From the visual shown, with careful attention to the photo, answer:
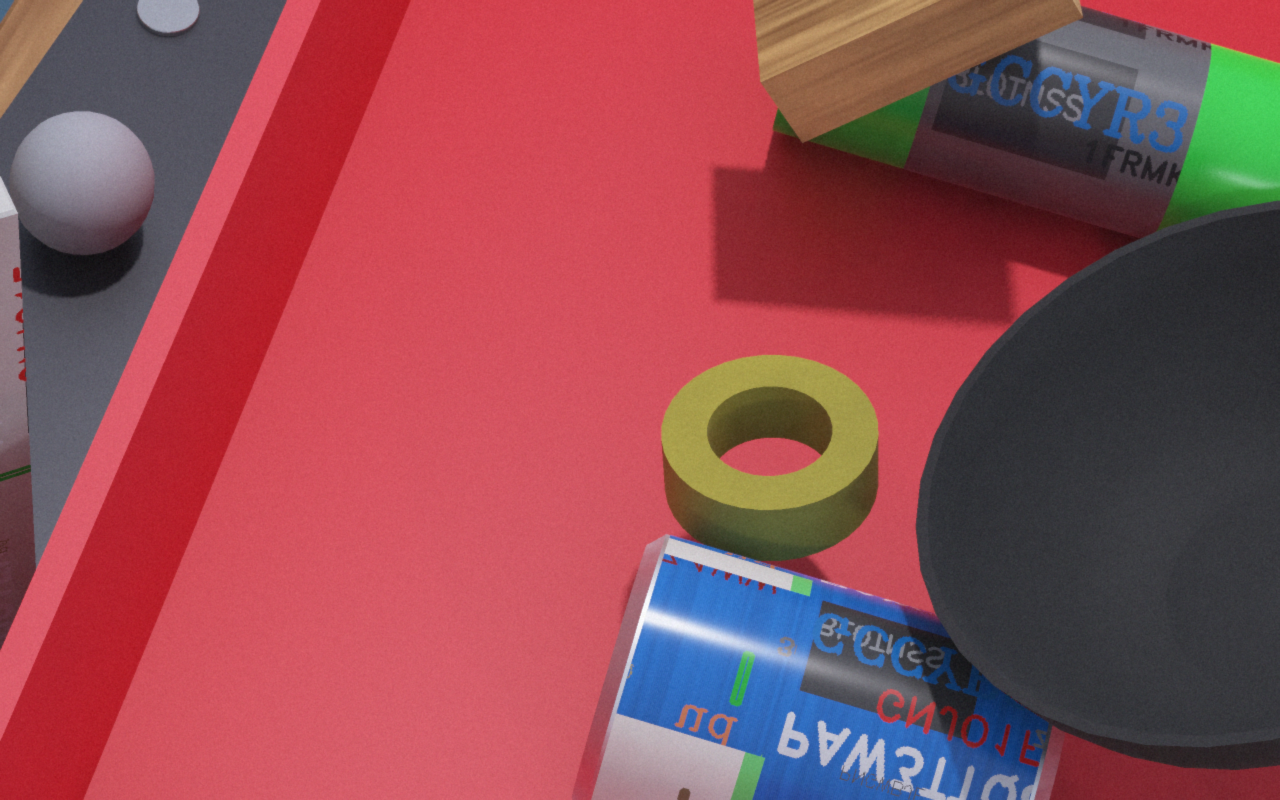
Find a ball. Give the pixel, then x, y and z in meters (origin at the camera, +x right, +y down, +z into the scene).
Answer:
(82,183), at (-0.151, -0.059, 0.844)

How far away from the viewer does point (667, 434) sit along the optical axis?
2.598 ft

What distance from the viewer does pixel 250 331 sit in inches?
32.44

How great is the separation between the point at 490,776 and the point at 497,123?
0.702 feet

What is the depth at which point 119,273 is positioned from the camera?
2.865 feet

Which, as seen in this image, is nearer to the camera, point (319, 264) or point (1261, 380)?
point (1261, 380)

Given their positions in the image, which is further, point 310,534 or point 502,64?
point 502,64

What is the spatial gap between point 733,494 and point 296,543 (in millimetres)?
128

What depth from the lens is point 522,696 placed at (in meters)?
0.813

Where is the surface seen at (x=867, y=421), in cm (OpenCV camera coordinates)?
(5.8, 0.5, 79.2)

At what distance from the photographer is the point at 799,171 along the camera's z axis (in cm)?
92.3

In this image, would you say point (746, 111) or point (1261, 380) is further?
point (746, 111)

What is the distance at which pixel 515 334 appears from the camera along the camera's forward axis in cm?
87.6

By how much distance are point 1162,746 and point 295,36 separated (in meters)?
0.276

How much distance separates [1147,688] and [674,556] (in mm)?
120

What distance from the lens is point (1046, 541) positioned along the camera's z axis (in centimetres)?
78.4

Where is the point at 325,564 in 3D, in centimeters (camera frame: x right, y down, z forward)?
(-8.4, 4.4, 82.7)

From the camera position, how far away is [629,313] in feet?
2.906
